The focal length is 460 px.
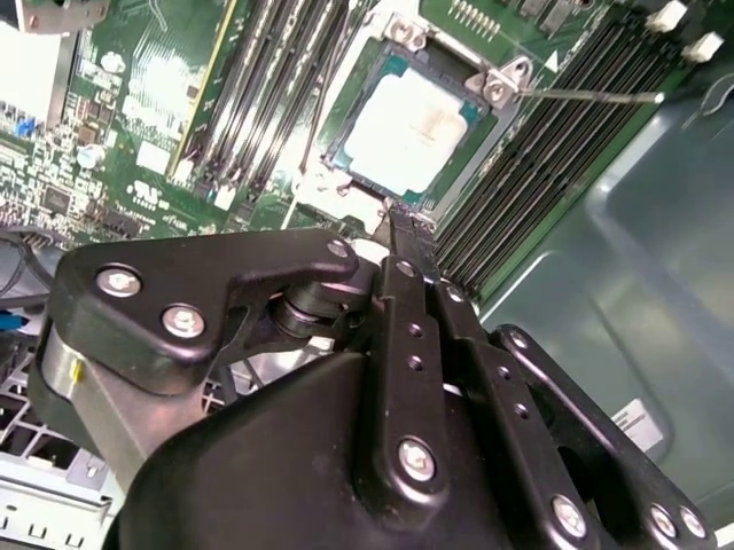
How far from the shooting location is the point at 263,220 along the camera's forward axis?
22.8 centimetres

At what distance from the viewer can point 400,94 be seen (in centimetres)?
18.7

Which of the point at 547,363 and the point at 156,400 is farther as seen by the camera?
the point at 547,363

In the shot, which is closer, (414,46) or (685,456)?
(685,456)

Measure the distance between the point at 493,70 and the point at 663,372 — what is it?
130 mm

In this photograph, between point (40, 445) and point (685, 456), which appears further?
point (40, 445)

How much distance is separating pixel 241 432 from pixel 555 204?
7.85 inches

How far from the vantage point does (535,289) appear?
225mm

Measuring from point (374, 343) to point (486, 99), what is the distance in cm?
14.3

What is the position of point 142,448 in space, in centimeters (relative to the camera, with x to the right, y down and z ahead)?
(-3.0, 2.4, 6.0)

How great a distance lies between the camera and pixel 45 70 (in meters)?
0.182

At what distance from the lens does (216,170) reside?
20.4 centimetres

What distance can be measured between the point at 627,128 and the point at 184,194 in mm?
207

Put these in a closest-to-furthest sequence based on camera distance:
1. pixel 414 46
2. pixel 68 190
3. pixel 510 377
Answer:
pixel 510 377, pixel 414 46, pixel 68 190

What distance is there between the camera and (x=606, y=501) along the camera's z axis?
0.087 metres

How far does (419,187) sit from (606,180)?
8.8 centimetres

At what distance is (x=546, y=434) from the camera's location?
0.081m

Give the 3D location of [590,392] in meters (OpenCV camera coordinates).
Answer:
(0.084, 0.045, 0.168)

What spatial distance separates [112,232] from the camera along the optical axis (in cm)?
23.2

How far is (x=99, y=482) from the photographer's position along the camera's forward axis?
0.224 meters

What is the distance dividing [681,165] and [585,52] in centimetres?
5.9

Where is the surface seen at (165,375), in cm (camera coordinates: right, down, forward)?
(-2.9, 1.5, 6.6)

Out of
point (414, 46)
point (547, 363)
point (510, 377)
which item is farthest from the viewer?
point (414, 46)
